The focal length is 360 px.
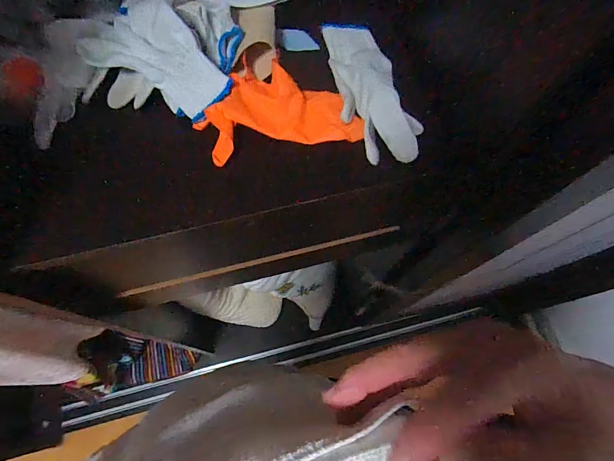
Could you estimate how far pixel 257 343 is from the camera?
3.707ft

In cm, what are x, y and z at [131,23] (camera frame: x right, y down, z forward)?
(-17.7, -20.9, 36.7)

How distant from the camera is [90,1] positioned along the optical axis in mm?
374

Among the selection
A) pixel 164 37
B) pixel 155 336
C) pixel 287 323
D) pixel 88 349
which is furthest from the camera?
pixel 287 323

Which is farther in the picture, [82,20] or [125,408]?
[125,408]

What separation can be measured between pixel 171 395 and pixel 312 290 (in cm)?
49.9

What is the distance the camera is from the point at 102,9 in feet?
1.253

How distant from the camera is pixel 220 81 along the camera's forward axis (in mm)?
375

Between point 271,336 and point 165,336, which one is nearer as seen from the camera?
point 165,336

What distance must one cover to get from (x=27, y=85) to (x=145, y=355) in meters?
0.814

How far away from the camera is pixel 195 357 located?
107.0 centimetres

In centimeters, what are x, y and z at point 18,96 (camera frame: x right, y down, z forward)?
(-29.9, -13.9, 37.8)

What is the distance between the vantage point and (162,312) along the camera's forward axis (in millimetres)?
1020

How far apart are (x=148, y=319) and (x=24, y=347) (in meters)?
0.523

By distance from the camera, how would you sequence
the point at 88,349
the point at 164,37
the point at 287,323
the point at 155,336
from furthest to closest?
1. the point at 287,323
2. the point at 155,336
3. the point at 88,349
4. the point at 164,37

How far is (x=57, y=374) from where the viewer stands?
0.577 m

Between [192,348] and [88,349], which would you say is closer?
[88,349]

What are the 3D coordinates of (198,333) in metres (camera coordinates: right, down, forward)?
(-0.318, 0.303, 1.069)

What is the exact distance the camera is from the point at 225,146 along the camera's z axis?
372 mm

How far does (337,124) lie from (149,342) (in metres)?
0.882

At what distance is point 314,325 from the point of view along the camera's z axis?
1.118 m

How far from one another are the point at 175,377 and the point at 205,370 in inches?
3.23

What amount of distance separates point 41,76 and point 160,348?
0.821 m
